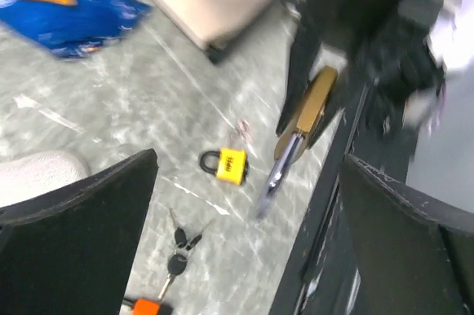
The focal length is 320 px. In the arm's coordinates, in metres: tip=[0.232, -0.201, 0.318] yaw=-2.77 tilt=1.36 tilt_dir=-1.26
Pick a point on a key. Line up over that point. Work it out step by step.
Key: pixel (176, 265)
Going straight down, the gripper lands at: (192, 237)
Gap right in the picture ≈ -0.016 m
Gap up in the picture ≈ -0.035 m
Picture right, in the arm's axes = (cos(yaw), sin(yaw)) = (cos(-2.77), sin(-2.77)) = (-0.932, -0.363)
Picture up, in the arm's axes = (-sin(yaw), cos(yaw)) = (0.363, -0.932)
Move = gap right × picture right + gap up × picture up = -0.016 × (-0.932, -0.363) + (-0.035) × (0.363, -0.932) = (0.002, 0.038) m
Target = tip + move = (0.232, -0.201) + (0.002, 0.038) = (0.234, -0.163) m
Length of the move = √(0.002² + 0.038²) = 0.038 m
Lined up already (within 0.02 m)? 0.038 ≥ 0.02, so no
